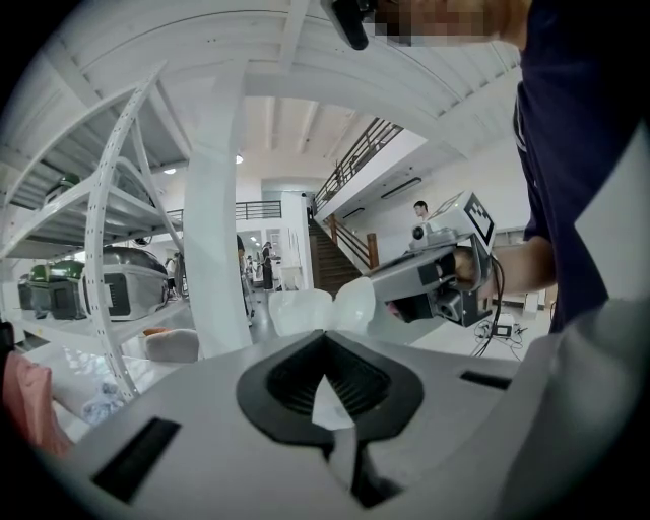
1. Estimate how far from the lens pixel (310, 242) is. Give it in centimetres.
284.5 cm
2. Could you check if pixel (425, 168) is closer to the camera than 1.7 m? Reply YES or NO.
NO
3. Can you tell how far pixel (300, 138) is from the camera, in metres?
4.972 m
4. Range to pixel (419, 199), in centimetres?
313.8 cm
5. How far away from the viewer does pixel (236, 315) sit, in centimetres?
63.4 cm
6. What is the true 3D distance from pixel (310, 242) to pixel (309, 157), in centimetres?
518.4 cm
